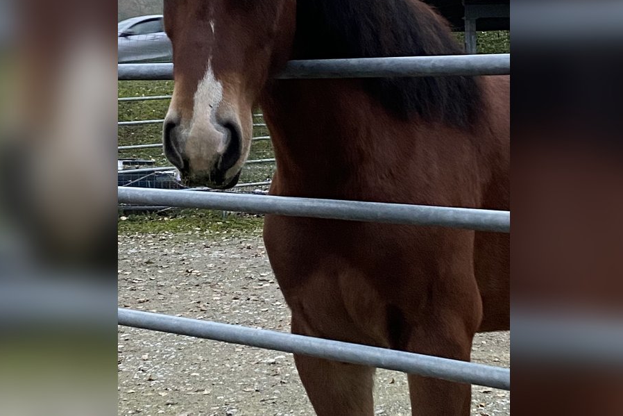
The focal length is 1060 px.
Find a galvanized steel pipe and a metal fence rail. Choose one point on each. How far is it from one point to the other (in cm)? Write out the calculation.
Galvanized steel pipe: at (320, 348), depth: about 202.5 cm
Metal fence rail: at (356, 67), depth: about 207.0 cm
Offset across the image: about 54.3 cm
Depth offset = 207.0 - 202.5 = 4.5 cm
Straight-line distance = sqrt(offset across the image^2 + depth offset^2) = sqrt(54.3^2 + 4.5^2) = 54.5 cm
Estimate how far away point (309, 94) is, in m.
2.329
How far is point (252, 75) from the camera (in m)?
2.092
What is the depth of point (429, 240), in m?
2.332
